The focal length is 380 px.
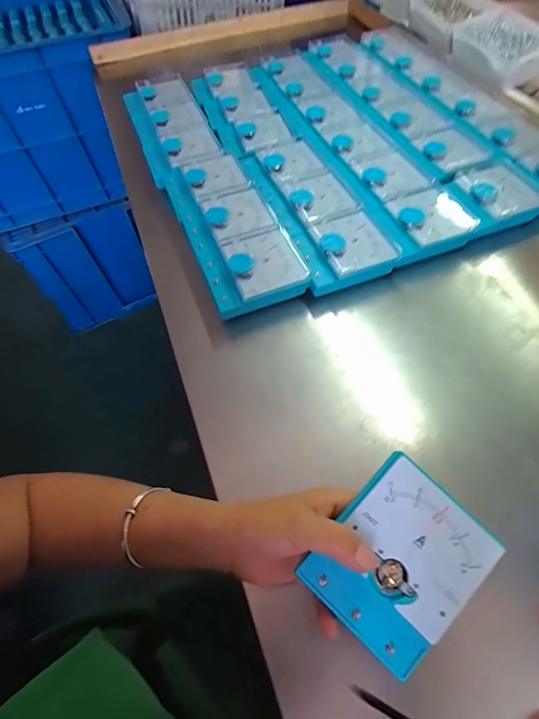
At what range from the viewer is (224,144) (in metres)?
0.62

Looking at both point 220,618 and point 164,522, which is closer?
point 164,522

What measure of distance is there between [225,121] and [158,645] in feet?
2.44

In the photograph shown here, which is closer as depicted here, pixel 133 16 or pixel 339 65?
pixel 339 65

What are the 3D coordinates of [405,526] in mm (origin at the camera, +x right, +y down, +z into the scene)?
(95, 116, 259)

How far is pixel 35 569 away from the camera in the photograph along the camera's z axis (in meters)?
0.30

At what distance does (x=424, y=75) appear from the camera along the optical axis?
698mm

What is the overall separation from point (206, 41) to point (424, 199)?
2.590ft

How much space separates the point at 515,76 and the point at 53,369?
1.84 m

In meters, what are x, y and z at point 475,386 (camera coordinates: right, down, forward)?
(0.225, 0.029, 0.402)

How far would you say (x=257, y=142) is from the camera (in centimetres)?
61.5

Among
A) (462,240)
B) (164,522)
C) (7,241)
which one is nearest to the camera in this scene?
(164,522)

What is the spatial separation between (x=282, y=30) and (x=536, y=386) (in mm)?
1087

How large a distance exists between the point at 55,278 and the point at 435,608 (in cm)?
141.6

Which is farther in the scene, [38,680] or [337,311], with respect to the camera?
[337,311]

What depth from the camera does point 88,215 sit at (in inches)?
47.43

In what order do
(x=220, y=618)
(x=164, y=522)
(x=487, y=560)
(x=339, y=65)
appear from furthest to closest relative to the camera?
(x=339, y=65) > (x=220, y=618) > (x=164, y=522) > (x=487, y=560)

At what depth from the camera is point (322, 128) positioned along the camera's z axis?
0.62 metres

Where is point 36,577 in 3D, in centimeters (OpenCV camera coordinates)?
(-17.9, 16.9, 30.4)

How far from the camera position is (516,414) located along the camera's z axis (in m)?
0.38

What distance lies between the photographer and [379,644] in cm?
24.9

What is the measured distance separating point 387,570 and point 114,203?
1.27m

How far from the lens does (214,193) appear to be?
54.2 cm
